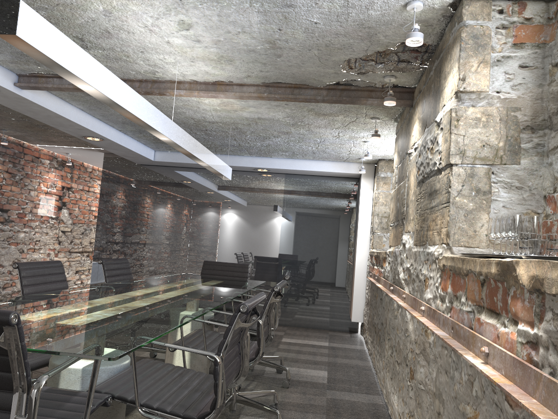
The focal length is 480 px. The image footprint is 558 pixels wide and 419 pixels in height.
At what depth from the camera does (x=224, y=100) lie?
3.79m

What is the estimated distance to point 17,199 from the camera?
16.5 ft

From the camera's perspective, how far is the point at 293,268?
639 centimetres

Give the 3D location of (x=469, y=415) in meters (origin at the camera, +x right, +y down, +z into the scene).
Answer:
(0.58, 0.63, 1.47)

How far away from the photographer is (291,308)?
6354 mm

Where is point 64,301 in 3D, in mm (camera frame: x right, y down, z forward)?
(-1022, 438, 2303)

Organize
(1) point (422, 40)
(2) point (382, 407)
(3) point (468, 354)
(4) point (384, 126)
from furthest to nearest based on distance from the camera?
(4) point (384, 126) → (2) point (382, 407) → (1) point (422, 40) → (3) point (468, 354)

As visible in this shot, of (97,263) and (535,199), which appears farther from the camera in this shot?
(97,263)

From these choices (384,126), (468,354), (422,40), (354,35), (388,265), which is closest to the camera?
(468,354)

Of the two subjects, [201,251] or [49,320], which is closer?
[49,320]

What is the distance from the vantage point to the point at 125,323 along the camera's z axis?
1.88 meters

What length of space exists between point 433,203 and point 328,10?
40.4 inches

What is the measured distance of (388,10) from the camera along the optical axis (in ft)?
7.18

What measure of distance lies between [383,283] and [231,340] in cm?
213

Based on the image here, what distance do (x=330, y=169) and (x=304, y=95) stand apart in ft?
9.26

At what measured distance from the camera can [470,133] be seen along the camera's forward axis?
197 cm

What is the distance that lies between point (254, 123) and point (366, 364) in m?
2.49

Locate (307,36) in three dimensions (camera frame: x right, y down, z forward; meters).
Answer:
(0.15, -0.90, 2.52)

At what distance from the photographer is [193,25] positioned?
2.51 meters

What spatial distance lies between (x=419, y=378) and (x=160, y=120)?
188cm

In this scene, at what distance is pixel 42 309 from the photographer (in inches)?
80.5

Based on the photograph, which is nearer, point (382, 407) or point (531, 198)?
point (531, 198)

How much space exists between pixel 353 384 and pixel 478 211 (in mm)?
2340
